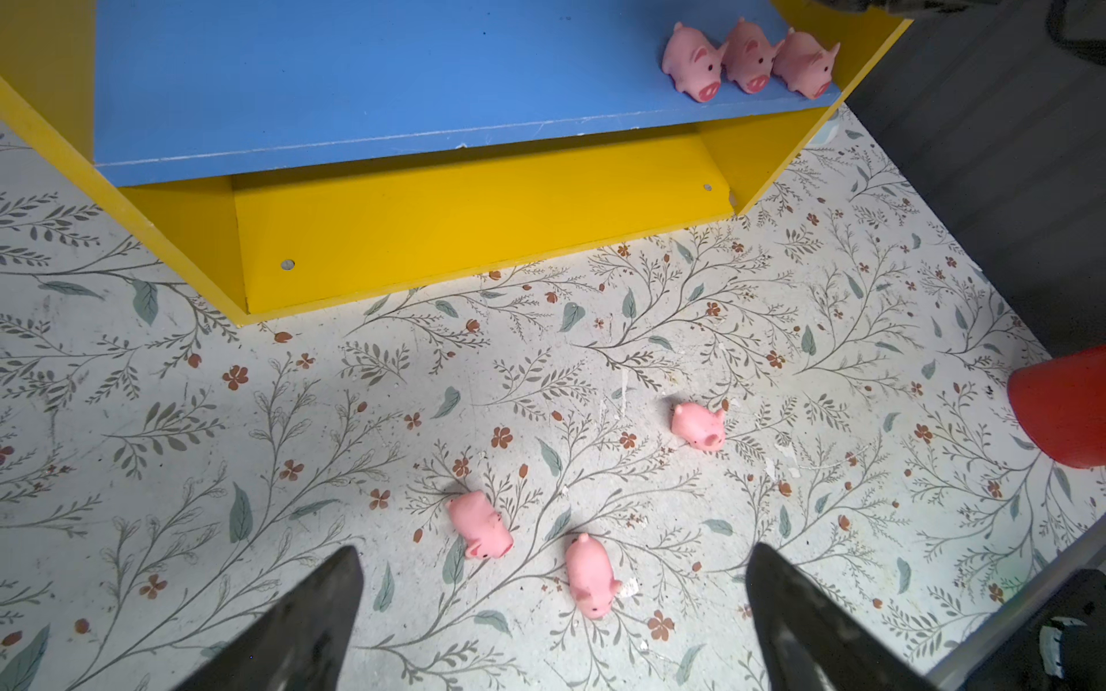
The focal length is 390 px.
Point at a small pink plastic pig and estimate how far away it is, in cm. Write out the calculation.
Location: (474, 516)
Edges: (461, 535), (501, 518)
Apparent size = √((501 − 461)² + (535 − 518)²) = 43 px
True size ≈ 2.7 cm
Distance from the camera = focal length × true size ÷ apparent size = 390 × 2.7 ÷ 43 = 24.5 cm
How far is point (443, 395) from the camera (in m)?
0.307
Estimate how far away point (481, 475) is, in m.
0.291
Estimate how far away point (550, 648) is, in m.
0.258
